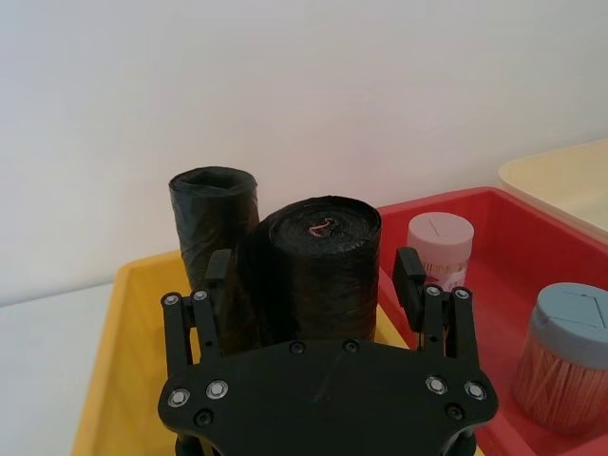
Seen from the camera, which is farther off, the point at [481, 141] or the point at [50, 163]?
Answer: The point at [481, 141]
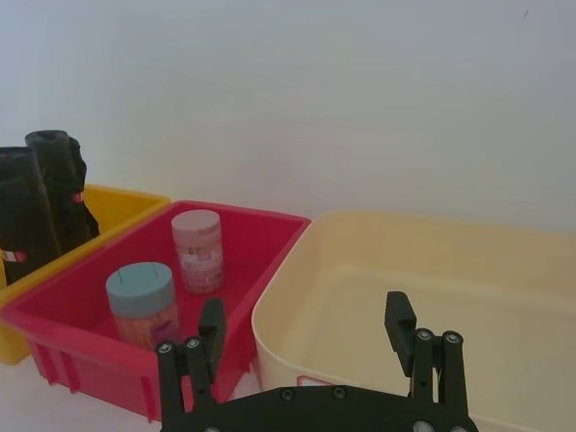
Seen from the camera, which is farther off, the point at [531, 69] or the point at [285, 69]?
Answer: The point at [285, 69]
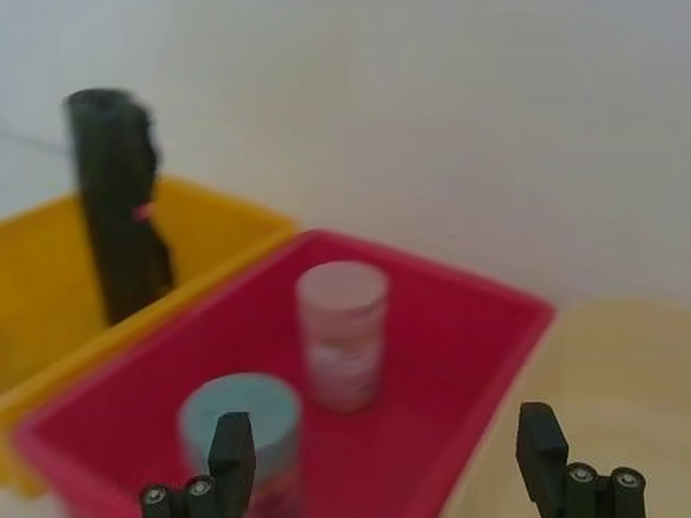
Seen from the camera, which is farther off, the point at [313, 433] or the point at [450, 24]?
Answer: The point at [450, 24]
